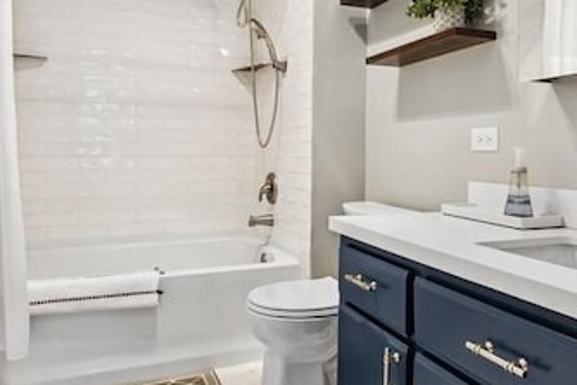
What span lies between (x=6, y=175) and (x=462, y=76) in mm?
1928

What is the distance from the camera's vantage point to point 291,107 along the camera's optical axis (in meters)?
2.88

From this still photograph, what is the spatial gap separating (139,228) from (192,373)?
1117mm

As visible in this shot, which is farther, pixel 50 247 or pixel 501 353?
pixel 50 247

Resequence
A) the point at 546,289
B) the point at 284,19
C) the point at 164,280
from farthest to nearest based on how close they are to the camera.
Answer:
the point at 284,19, the point at 164,280, the point at 546,289

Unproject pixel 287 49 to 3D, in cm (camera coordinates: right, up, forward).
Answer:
(0, 84, 290)

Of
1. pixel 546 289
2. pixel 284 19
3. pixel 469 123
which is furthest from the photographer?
pixel 284 19

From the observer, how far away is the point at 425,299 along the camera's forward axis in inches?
49.2

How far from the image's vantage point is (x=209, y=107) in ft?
11.4

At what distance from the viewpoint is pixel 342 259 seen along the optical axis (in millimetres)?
1670

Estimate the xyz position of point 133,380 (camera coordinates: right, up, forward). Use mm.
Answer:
(-718, -868, 2484)

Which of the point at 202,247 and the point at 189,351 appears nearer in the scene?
the point at 189,351

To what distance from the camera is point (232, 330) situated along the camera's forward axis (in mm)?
2651

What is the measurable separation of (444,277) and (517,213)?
1.74 ft

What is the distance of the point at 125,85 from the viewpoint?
326 cm

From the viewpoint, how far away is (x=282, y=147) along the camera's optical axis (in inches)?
119

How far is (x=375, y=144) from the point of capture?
8.67 feet

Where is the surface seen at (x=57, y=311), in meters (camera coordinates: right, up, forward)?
(-1.01, -0.51, 2.32)

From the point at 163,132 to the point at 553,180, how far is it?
243 cm

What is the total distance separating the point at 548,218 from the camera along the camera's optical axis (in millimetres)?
1546

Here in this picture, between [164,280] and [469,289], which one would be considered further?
[164,280]

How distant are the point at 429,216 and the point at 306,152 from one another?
99 cm

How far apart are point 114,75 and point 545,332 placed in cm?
296
